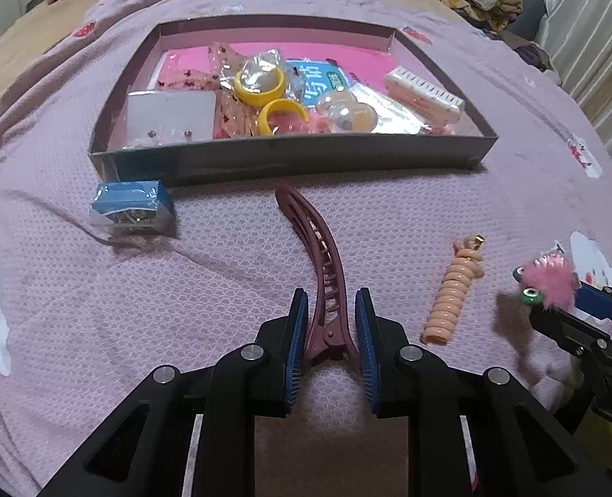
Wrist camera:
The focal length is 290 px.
<question>Quick one: depth of point (143,161)? Answer in m.</question>
<answer>around 0.14 metres</answer>
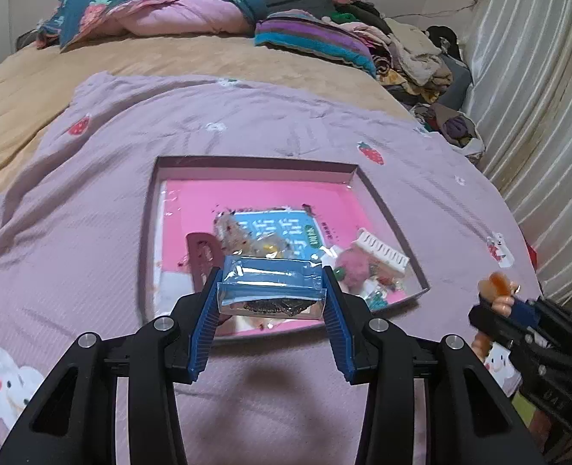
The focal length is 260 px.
<question>Quick one: depth of point (269,403)? Answer in m.</question>
<answer>around 0.20 metres</answer>
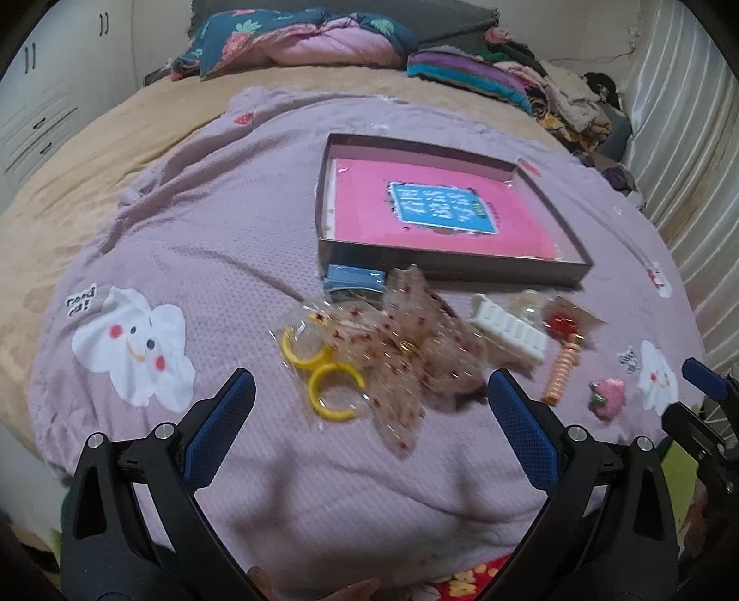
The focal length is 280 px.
<question>Quick one: depth of point (406,238)? Answer in m.</question>
<answer>around 0.28 metres</answer>
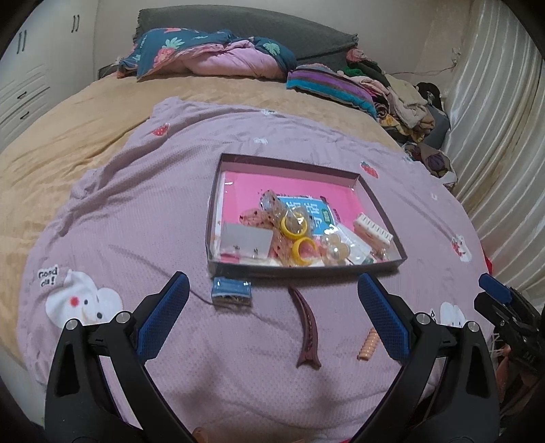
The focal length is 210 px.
<question>Quick one: depth of point (111,181)? Answer in m.</question>
<answer>around 0.28 metres</answer>
